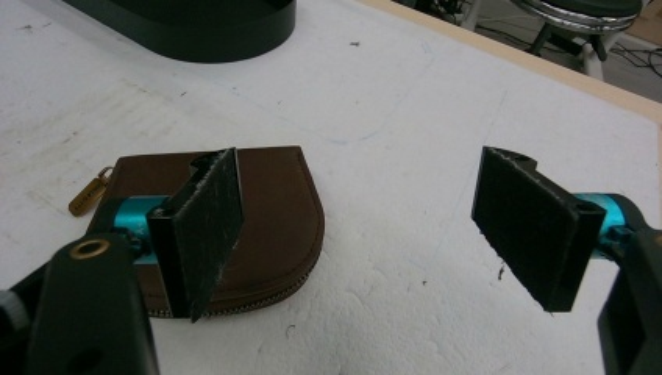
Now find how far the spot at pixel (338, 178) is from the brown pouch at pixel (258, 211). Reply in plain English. The distance from the brown pouch at pixel (258, 211) to the spot at pixel (338, 178) is 0.068 m.
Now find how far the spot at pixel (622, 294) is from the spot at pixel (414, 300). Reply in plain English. The distance from the spot at pixel (414, 300) to the spot at pixel (622, 294) is 0.112 m.
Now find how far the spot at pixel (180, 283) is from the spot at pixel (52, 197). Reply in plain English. The distance from the spot at pixel (52, 197) to the spot at pixel (180, 283) is 0.168 m.
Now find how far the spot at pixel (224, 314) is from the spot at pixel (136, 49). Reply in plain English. The distance from the spot at pixel (136, 49) to the spot at pixel (224, 314) is 0.241 m.
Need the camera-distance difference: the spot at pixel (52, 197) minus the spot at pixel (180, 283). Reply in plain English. The spot at pixel (52, 197) is more remote from the camera than the spot at pixel (180, 283) by 0.114 m.
